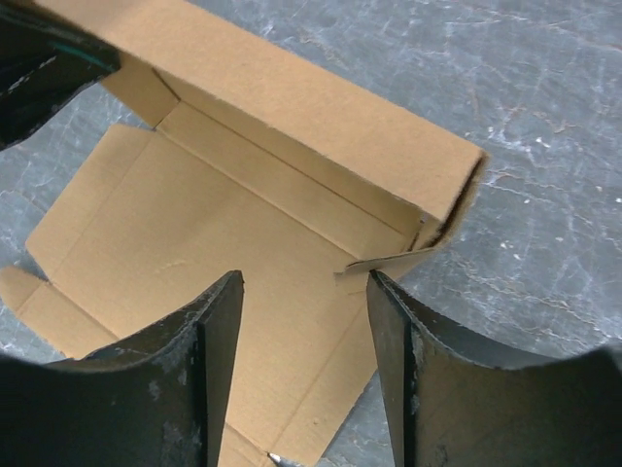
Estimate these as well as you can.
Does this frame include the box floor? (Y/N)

Y

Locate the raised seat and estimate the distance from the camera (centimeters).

I can't spot any raised seat.

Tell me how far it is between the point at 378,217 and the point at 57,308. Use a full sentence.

The Euclidean distance from the point at 378,217 to the point at 57,308 measures 22.8 centimeters.

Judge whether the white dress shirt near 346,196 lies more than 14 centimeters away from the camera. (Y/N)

I don't see a white dress shirt.

